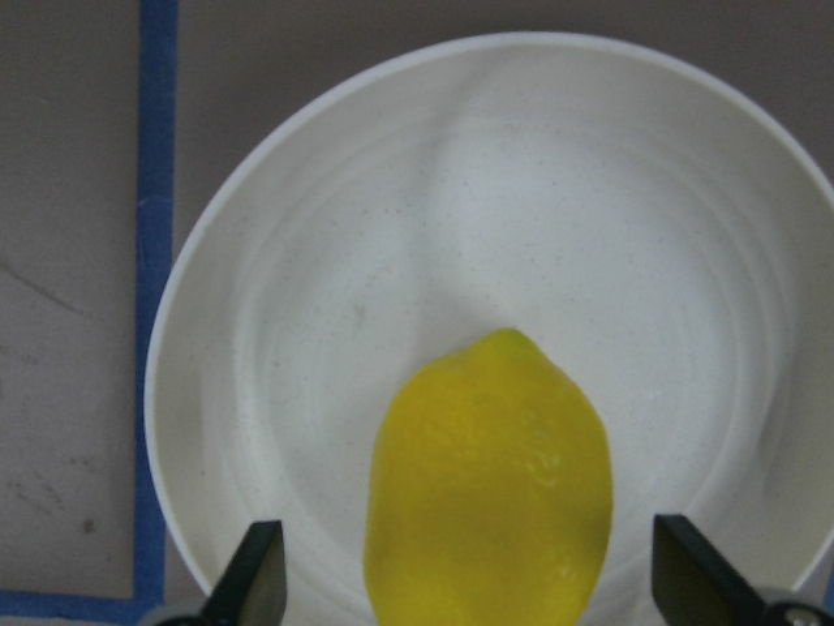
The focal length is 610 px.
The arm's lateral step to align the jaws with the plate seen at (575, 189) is 32 mm to the right.
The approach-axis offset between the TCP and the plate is 22 mm.
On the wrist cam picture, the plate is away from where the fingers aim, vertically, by 91 mm up.
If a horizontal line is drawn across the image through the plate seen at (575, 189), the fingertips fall below it.
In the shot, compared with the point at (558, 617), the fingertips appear higher.
